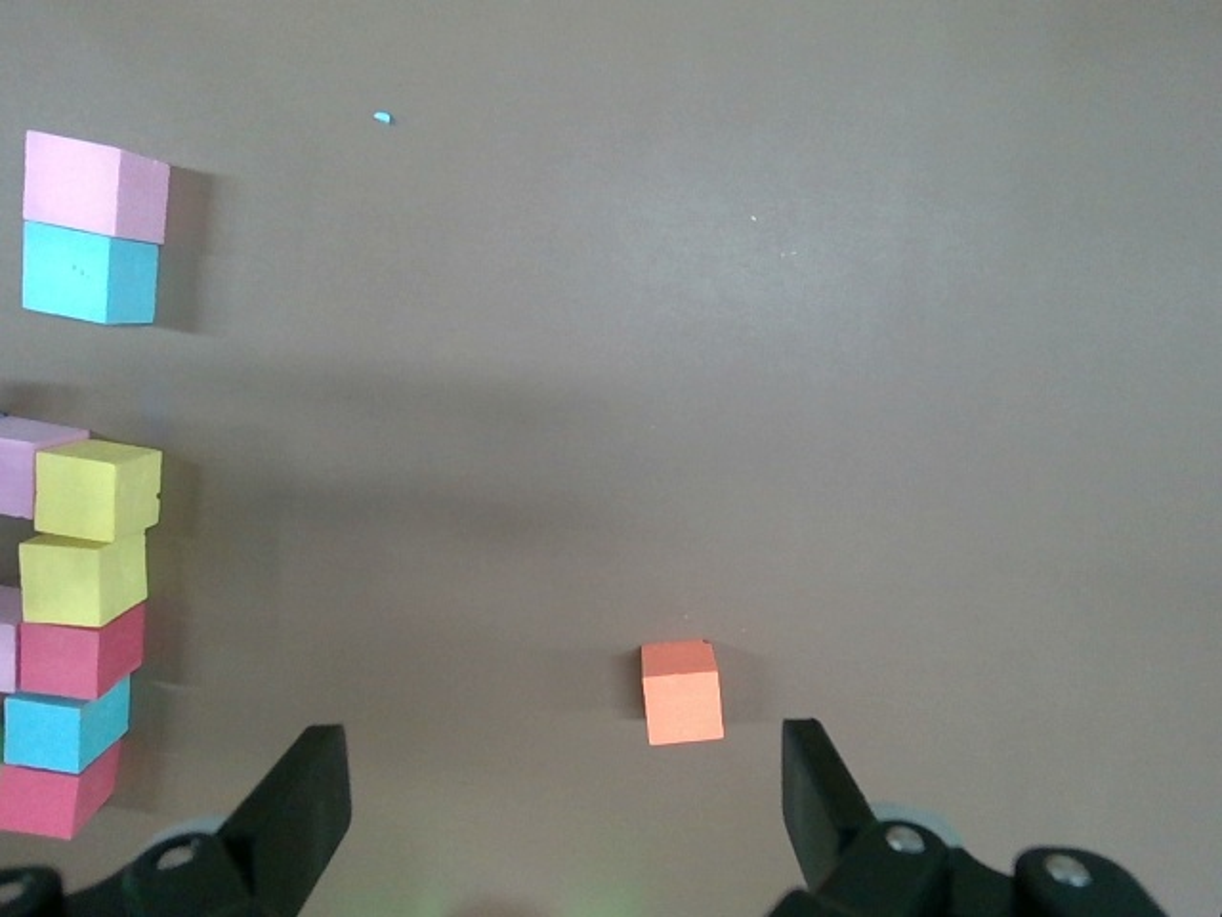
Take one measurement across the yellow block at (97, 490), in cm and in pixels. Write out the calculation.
Real size ≈ 7.5 cm
Edges: (95, 539), (100, 442)
Apparent size = √((100 - 95)² + (539 - 442)²) = 97 px
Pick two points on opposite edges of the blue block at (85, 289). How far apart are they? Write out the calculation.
Real size ≈ 6.1 cm
Edges: (80, 319), (96, 235)
Apparent size = √((96 - 80)² + (319 - 235)²) = 86 px
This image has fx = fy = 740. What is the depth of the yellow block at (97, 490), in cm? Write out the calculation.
Distance from the camera = focal length × real size / apparent size = 740 × 7.5 / 97 = 57.2 cm
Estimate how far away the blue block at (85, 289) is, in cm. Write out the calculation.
Distance from the camera = focal length × real size / apparent size = 740 × 6.1 / 86 = 52.5 cm
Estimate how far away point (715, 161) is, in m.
0.557
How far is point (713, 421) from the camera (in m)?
0.596
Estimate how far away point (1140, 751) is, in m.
0.656
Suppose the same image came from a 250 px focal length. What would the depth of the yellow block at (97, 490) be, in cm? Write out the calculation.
Distance from the camera = focal length × real size / apparent size = 250 × 7.5 / 97 = 19.3 cm
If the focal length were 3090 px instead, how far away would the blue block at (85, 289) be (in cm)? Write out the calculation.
Distance from the camera = focal length × real size / apparent size = 3090 × 6.1 / 86 = 219.2 cm
